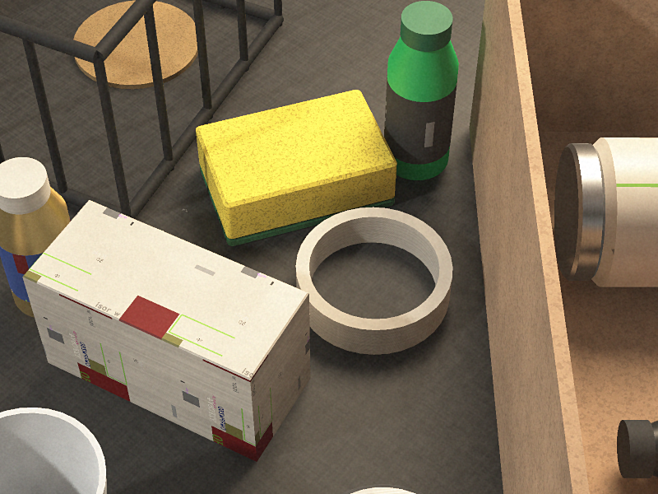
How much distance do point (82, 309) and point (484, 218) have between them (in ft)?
0.819

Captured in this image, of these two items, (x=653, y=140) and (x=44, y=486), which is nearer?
(x=44, y=486)

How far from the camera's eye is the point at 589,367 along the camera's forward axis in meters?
0.717

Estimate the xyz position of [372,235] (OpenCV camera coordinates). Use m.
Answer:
(0.026, -0.007, 0.774)

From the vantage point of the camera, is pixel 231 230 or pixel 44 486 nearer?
pixel 44 486

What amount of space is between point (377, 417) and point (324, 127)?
19.3 cm

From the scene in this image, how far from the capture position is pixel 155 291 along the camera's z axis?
0.653m

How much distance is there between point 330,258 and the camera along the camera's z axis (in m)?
0.771

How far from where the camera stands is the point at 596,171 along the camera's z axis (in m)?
0.701

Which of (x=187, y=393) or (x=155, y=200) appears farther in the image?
(x=155, y=200)

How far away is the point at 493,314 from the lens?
2.338ft

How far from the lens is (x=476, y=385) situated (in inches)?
28.07

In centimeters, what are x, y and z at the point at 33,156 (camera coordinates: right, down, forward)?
(-19.3, -5.9, 82.5)

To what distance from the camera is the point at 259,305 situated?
2.124 feet

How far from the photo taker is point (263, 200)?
2.471 feet

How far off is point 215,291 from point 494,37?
0.708ft

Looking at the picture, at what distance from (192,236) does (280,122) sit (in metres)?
0.090
